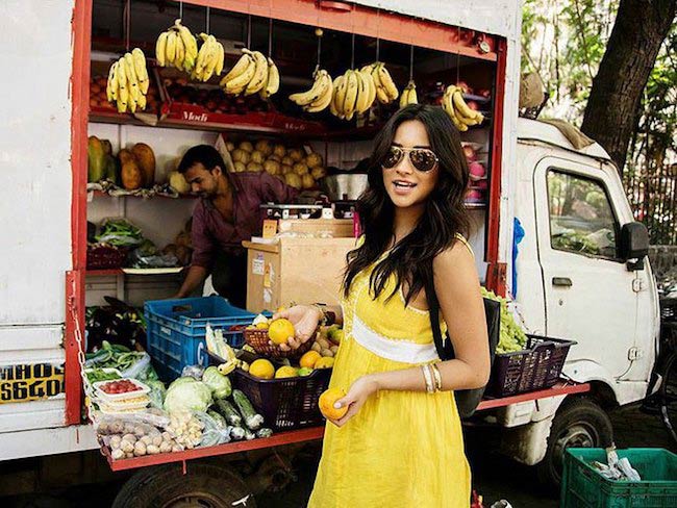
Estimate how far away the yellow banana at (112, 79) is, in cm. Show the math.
Endpoints: (114, 61), (111, 102)
Physical size ≈ 21.5 cm
Apparent size = sqrt((114 - 111)^2 + (102 - 61)^2) = 41 px
Focal length ≈ 710 px
Depth = focal length * physical size / apparent size = 710 * 21.5 / 41 = 372.3 cm
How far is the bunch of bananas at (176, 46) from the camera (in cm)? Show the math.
Endpoints: (179, 19), (179, 70)
Physical size ≈ 26.7 cm
Apparent size = 70 - 19 = 51 px
Depth = focal length * physical size / apparent size = 710 * 26.7 / 51 = 371.7 cm
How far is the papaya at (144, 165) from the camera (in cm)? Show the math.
Endpoints: (138, 142), (152, 186)
Physical size ≈ 37.6 cm
Apparent size = sqrt((152 - 138)^2 + (186 - 142)^2) = 46 px
Depth = focal length * physical size / apparent size = 710 * 37.6 / 46 = 580.3 cm
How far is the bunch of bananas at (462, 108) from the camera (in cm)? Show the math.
Endpoints: (445, 88), (477, 125)
Physical size ≈ 31.6 cm
Apparent size = sqrt((477 - 445)^2 + (125 - 88)^2) = 49 px
Depth = focal length * physical size / apparent size = 710 * 31.6 / 49 = 457.9 cm
